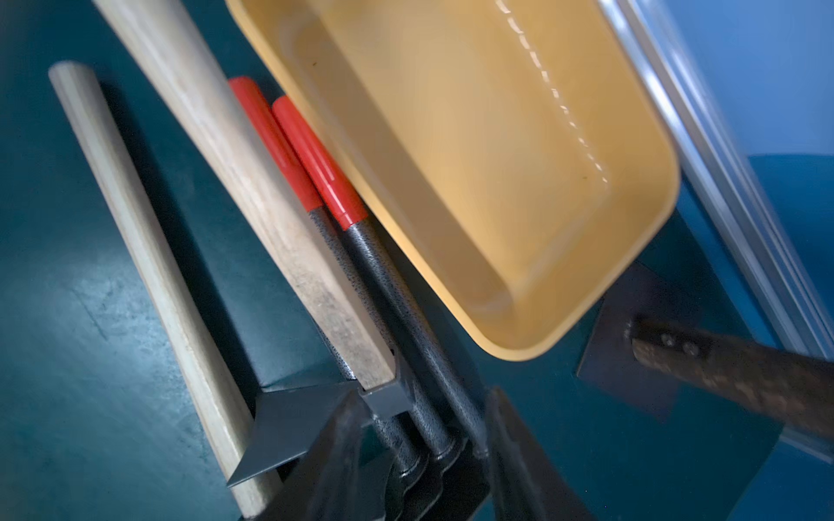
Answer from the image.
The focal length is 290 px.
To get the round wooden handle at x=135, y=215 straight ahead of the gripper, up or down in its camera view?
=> up
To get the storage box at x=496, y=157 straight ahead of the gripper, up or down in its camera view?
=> up
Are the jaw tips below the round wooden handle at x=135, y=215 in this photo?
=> yes
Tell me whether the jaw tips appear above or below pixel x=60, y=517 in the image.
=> above
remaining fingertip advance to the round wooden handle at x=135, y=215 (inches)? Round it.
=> 6 inches
